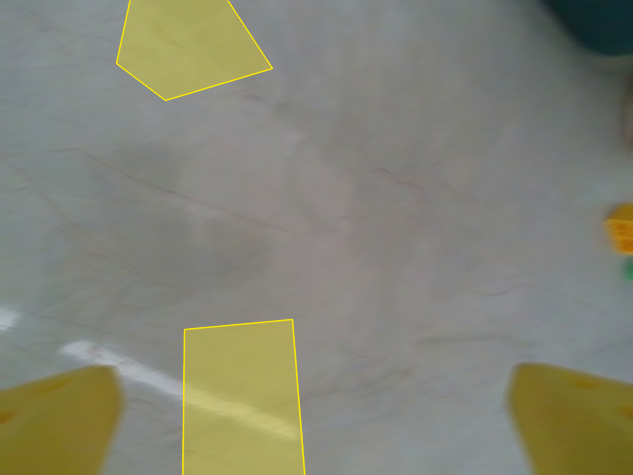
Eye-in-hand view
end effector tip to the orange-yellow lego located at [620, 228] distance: 27.9 cm.
